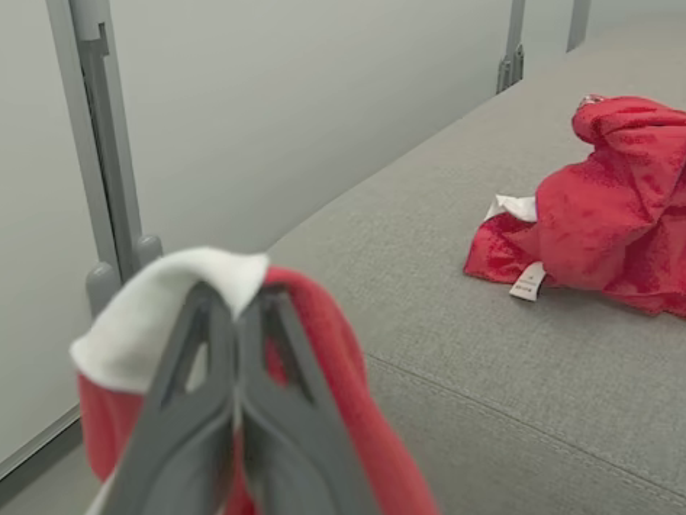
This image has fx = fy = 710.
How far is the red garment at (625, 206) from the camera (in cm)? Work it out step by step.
Real size: about 13.1 cm
Edges: (607, 294), (648, 100)
Apparent size = sqrt((648 - 607)^2 + (294 - 100)^2) = 198 px
Depth = focal length * real size / apparent size = 710 * 13.1 / 198 = 47.0 cm
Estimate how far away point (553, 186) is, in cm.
48.5
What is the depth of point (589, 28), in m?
1.469
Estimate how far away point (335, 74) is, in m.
1.095
